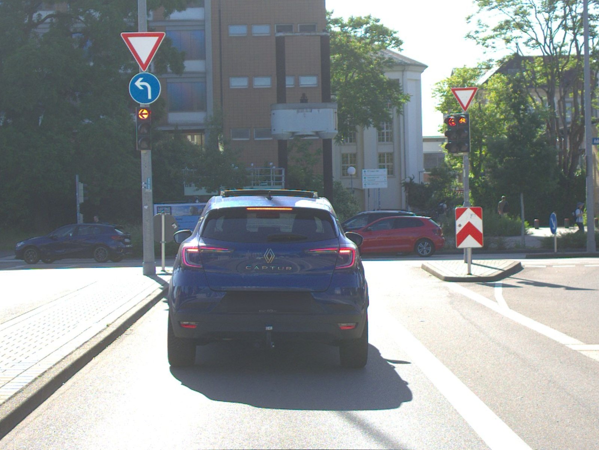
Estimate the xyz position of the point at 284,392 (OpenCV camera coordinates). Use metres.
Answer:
(-0.12, 1.33, 10.23)

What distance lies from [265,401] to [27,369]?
6.92 ft

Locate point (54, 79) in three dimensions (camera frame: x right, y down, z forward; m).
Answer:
(-11.71, -6.89, 61.30)

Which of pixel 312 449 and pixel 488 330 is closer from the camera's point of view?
pixel 312 449

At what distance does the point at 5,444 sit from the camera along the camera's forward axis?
789cm

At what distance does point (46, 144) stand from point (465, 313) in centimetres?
4665

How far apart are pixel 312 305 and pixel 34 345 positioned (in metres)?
3.14

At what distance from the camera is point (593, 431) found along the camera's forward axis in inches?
343

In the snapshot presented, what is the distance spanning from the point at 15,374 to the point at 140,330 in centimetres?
452

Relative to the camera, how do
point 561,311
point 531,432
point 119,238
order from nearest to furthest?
point 531,432
point 561,311
point 119,238

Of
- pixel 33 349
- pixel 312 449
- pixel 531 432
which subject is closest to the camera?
pixel 312 449

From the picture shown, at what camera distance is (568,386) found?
10764 mm

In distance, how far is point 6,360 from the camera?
37.1 ft

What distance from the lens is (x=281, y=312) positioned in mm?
10949

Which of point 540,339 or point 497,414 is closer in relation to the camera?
point 497,414

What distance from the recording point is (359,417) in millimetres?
9184

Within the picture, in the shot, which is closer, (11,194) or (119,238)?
(119,238)

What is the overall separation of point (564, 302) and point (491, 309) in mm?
1666

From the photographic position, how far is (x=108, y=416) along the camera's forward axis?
906 centimetres

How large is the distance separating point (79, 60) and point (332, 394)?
178ft

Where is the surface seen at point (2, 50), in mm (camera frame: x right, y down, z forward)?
(-16618, -9667, 71695)

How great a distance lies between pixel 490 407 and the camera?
9.64 metres

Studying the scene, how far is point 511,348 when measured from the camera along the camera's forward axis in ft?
44.2
